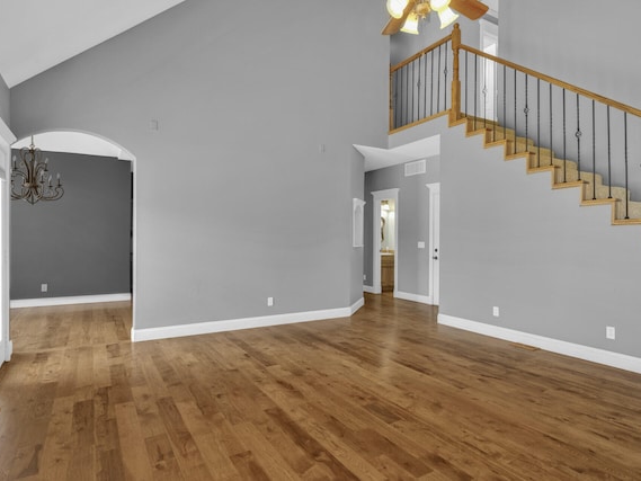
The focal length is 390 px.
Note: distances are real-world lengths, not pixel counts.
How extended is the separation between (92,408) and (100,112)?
10.7 feet

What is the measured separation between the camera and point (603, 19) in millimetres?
4868

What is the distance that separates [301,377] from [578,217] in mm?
3375

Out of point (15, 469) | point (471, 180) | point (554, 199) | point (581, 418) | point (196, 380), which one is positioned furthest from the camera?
point (471, 180)

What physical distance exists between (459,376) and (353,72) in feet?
15.9

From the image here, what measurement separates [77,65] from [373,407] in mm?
4693

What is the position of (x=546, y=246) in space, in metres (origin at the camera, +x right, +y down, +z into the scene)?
(2.60, 0.06, 4.48)

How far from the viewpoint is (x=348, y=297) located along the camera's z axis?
628 centimetres

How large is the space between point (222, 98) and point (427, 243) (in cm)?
450

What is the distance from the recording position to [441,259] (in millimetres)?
5712

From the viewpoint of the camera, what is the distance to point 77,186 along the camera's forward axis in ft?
25.1

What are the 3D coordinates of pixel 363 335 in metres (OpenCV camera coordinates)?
(0.56, 1.24, 5.15)

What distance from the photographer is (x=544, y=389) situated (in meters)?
3.31

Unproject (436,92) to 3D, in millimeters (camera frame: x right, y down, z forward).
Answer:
(2218, -2818, 7487)

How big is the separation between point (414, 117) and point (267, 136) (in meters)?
3.52

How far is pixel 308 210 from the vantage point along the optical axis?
5.96 meters

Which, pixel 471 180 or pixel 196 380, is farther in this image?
pixel 471 180

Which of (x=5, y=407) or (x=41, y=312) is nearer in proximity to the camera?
(x=5, y=407)

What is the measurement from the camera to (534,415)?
2.82 metres

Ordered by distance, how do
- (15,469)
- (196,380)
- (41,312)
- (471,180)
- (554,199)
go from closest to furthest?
(15,469) < (196,380) < (554,199) < (471,180) < (41,312)

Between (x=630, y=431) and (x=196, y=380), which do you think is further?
(x=196, y=380)

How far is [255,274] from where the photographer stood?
5.51 metres

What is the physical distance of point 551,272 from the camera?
4.43 meters
